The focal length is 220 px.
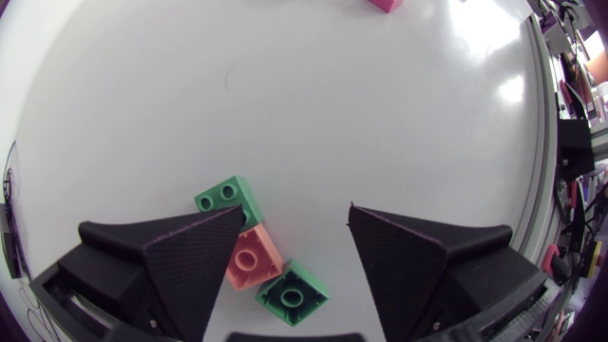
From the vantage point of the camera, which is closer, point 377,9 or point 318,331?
point 318,331

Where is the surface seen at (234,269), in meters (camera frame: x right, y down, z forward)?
(-0.035, 0.068, 0.112)

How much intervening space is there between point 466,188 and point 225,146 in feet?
0.63

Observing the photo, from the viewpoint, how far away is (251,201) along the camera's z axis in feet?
0.42

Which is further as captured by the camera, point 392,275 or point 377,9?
point 377,9

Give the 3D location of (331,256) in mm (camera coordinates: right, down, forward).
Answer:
(25, 67, 130)

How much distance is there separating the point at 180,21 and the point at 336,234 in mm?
238

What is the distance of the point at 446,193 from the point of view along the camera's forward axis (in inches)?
5.26

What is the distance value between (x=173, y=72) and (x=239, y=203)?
0.13m

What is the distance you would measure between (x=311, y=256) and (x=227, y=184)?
0.07m

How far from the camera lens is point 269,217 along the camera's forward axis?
0.14 metres

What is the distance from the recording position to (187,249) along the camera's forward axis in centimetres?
6.4

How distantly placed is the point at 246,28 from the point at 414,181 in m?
0.18

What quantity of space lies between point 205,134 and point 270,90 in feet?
0.18

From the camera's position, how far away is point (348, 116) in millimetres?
145

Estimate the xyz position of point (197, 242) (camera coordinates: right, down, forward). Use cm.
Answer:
(-3.6, 3.3, 7.0)

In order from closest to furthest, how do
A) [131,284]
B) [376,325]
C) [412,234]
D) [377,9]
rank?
[131,284] < [412,234] < [376,325] < [377,9]

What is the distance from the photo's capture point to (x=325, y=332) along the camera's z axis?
0.392 ft

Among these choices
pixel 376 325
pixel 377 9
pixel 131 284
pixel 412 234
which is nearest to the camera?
pixel 131 284

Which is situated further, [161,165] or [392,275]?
[161,165]

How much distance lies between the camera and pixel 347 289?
0.412ft

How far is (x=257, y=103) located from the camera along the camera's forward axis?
148 mm

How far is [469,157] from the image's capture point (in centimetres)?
13.7
